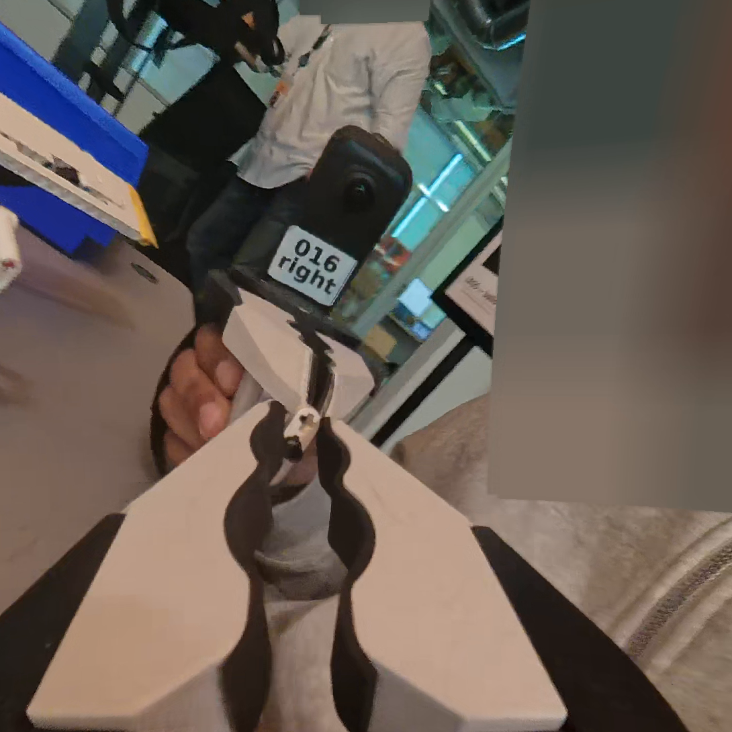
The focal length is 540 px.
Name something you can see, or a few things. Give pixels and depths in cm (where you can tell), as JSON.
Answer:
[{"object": "person", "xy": [337, 102], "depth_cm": 206.4}, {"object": "black pin", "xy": [293, 449]}]

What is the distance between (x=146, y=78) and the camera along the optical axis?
182.86 inches

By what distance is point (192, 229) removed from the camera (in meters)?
2.211

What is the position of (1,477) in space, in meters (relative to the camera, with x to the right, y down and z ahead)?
(-0.151, 0.047, 0.204)

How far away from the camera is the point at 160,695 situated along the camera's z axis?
0.057 m

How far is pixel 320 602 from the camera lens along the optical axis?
10.42 inches

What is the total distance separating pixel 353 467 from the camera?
4.24 inches

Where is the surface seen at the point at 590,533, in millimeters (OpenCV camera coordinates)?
(96, 75, 235)

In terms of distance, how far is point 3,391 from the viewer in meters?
0.253

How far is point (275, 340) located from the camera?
0.184 metres

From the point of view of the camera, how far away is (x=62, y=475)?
0.232 meters
